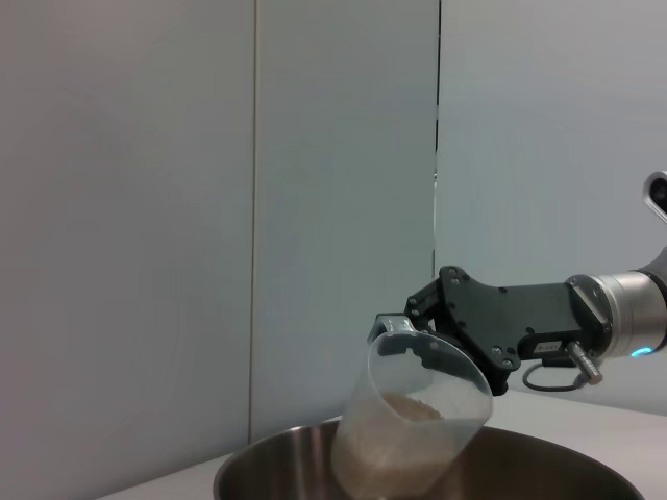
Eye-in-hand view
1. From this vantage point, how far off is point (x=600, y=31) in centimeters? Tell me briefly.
Roughly 80.3 centimeters.
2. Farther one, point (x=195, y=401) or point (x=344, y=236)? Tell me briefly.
Farther: point (x=344, y=236)
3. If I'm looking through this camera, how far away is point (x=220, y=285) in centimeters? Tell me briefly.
About 62.1 centimeters from the camera.
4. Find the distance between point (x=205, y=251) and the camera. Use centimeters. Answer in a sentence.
The depth is 60.5 centimeters.
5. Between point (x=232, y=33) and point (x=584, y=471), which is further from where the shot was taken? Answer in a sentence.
That would be point (x=232, y=33).
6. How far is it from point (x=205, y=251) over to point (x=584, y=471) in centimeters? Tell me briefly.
Approximately 37.5 centimeters.
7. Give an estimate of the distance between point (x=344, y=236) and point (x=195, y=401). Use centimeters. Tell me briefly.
Close to 27.8 centimeters.
